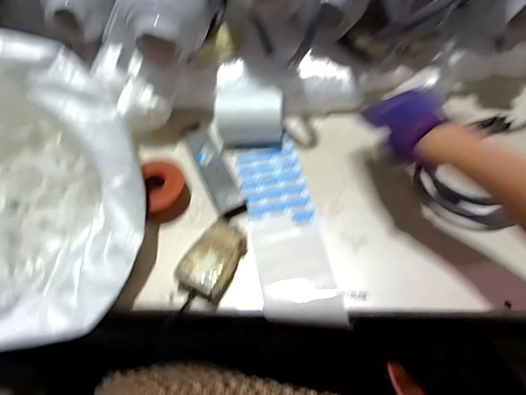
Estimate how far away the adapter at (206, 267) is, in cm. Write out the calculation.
Edge pixels: (231, 222), (195, 294)
Actual size: about 11.6 cm
Size in the image = sqrt((231 - 195)^2 + (294 - 222)^2) = 80 px
Focal length: about 340 px
Depth = focal length * actual size / size in the image = 340 * 11.6 / 80 = 49.3 cm
